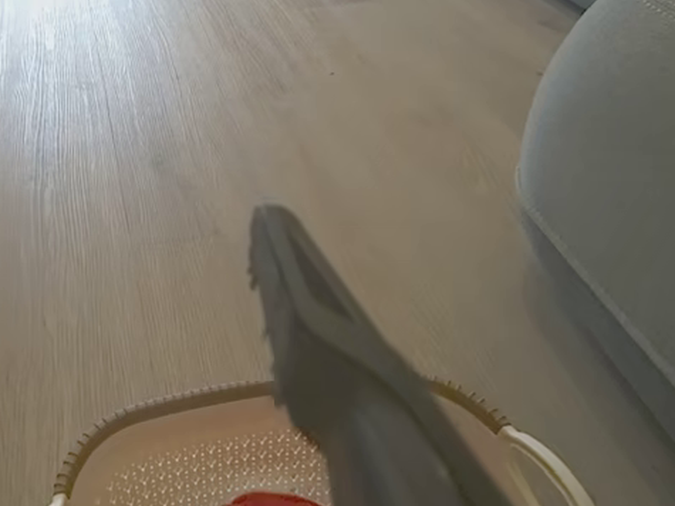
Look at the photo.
Question: Is the point at [392, 182] or is the point at [266, 421] the farther one from the camera?
Answer: the point at [392, 182]

Question: What's the camera depth reading for the point at [397, 135]? No need to be exact.
Answer: 995 mm

Question: what is distance of the point at [94, 23] to the camera
No need to be exact.
Answer: 1200 mm

